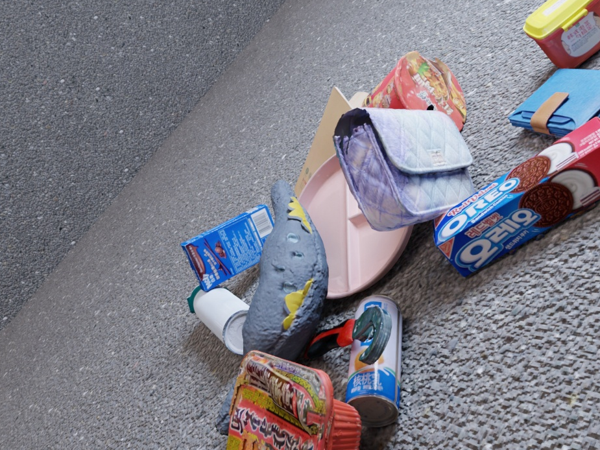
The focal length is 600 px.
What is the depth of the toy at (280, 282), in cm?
77.0
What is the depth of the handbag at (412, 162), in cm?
69.2
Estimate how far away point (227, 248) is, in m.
0.974
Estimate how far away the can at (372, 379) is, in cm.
62.4
